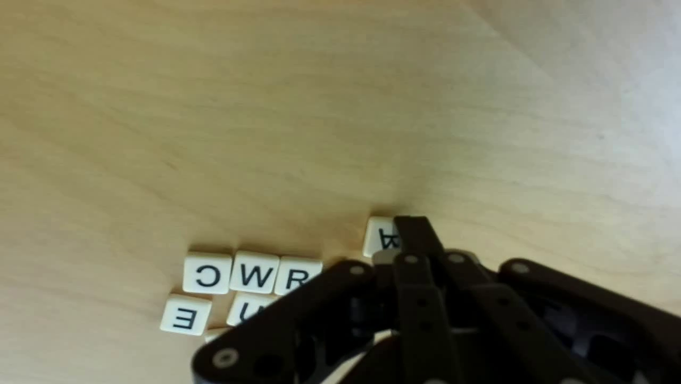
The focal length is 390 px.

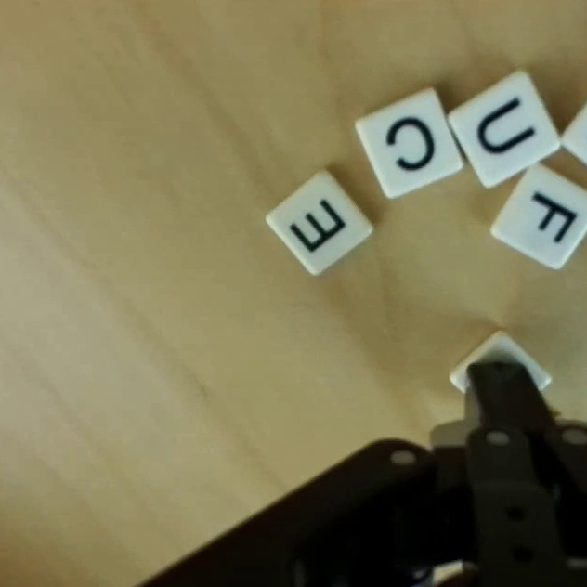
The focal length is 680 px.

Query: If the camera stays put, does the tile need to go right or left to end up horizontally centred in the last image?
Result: Left.
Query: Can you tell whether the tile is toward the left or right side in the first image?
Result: Left.
